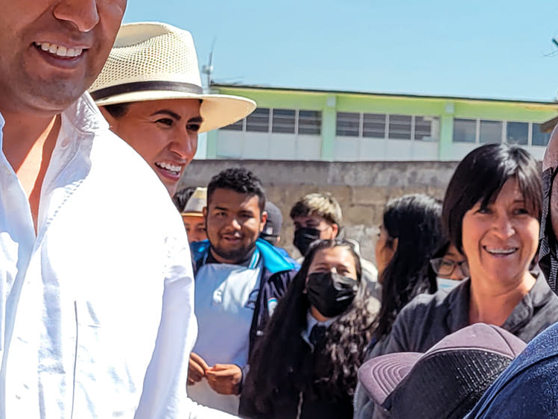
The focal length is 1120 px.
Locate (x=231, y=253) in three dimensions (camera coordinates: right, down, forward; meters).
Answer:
(-0.23, 0.21, 5.37)

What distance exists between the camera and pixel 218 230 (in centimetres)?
539

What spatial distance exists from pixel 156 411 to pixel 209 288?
2.99 metres

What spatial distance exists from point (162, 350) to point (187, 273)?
182 millimetres

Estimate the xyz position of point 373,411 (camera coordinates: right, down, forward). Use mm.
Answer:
(290, 623, 3444)

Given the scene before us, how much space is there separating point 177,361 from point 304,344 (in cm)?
239

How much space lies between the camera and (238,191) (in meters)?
5.51

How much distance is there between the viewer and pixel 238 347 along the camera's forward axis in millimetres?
5106

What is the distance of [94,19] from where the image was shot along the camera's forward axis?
219 cm

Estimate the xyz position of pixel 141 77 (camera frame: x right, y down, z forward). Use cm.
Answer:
(-48, -46, 389)

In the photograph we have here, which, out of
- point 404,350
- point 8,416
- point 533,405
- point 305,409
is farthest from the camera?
point 305,409

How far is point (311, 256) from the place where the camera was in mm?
4714

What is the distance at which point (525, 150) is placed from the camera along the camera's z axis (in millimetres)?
3729

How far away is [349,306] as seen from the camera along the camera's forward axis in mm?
4640

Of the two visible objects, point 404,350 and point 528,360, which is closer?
point 528,360

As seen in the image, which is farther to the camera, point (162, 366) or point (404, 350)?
point (404, 350)

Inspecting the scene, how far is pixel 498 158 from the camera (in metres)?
3.66

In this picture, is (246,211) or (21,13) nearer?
(21,13)

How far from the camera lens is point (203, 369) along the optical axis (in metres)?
4.79

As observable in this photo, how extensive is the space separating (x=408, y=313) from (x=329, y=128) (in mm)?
36121

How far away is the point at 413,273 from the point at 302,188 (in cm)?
1019

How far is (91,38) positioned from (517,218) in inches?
71.4

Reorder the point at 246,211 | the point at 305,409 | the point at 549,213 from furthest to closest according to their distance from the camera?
the point at 246,211 > the point at 305,409 > the point at 549,213
